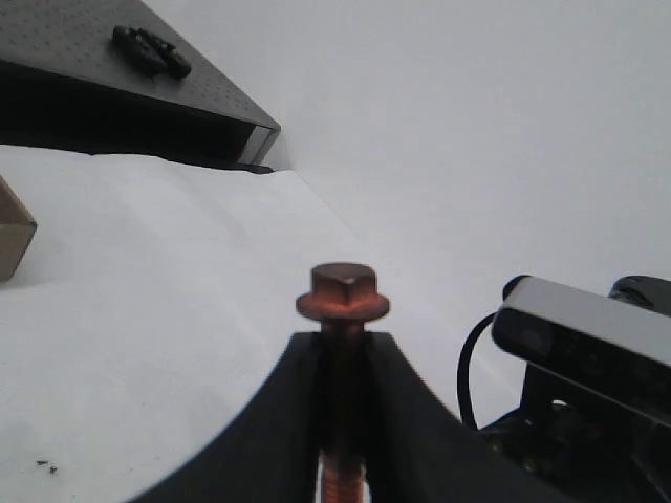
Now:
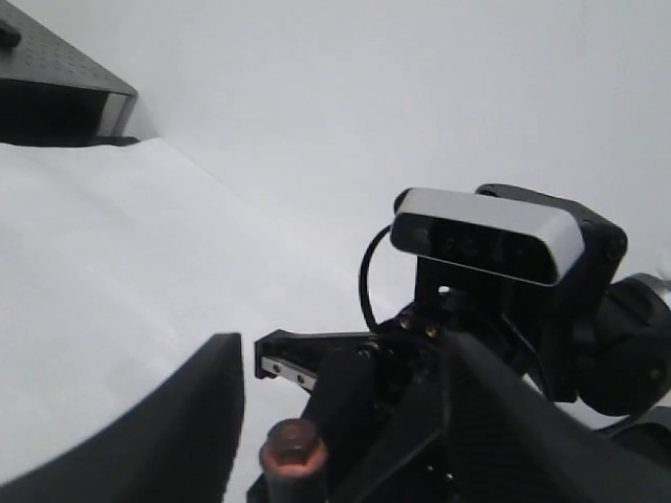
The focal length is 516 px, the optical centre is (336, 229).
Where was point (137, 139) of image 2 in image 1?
[272, 169]
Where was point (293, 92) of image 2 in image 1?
[425, 139]
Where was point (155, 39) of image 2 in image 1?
[304, 80]
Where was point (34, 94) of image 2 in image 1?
[192, 120]
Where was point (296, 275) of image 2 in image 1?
[402, 321]
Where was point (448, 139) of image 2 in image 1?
[589, 203]
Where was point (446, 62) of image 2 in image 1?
[596, 120]
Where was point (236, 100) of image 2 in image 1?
[369, 141]
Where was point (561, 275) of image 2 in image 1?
moved
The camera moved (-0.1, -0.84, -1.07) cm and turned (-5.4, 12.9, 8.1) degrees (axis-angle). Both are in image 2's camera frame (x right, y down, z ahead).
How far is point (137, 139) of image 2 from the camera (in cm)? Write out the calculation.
Match in image 1: (272, 169)
Lens distortion: small
Corrected for the turn = (272, 169) rotated by (5.4, -12.9, -8.1) degrees = (135, 133)
Parallax in y = 133 - 139 = -6 px, too small to triangulate
Depth by eye ≈ 83.2 cm
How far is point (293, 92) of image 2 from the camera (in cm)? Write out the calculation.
Match in image 1: (425, 139)
Lens distortion: small
Corrected for the turn = (425, 139) rotated by (5.4, -12.9, -8.1) degrees = (292, 85)
Parallax in y = 85 - 92 = -7 px, too small to triangulate
Depth by eye ≈ 75.8 cm
